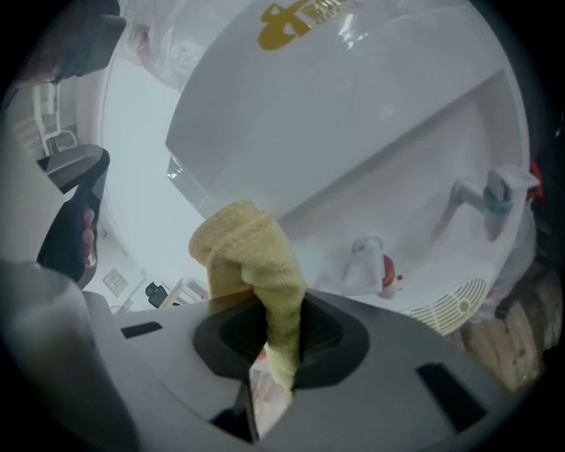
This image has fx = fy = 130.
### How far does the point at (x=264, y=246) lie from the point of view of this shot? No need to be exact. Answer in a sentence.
The estimated depth of the point at (x=264, y=246) from the camera is 78 millimeters.

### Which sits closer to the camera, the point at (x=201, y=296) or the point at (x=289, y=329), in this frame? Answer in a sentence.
Of the point at (x=289, y=329) and the point at (x=201, y=296), the one nearer the lens is the point at (x=289, y=329).

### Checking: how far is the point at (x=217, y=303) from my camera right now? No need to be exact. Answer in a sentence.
The picture puts the point at (x=217, y=303) at a depth of 70 millimeters.

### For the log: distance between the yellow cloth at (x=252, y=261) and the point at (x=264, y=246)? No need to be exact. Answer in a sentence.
The straight-line distance between the yellow cloth at (x=252, y=261) and the point at (x=264, y=246) is 11 millimeters.

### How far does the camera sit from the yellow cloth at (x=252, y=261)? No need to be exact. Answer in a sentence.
The range from the camera to the yellow cloth at (x=252, y=261) is 74 millimeters.

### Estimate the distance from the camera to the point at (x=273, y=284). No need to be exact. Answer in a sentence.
The point at (x=273, y=284) sits 78 millimeters from the camera.

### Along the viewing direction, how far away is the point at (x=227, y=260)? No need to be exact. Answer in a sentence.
From the viewpoint of this photo, the point at (x=227, y=260) is 79 millimeters away.

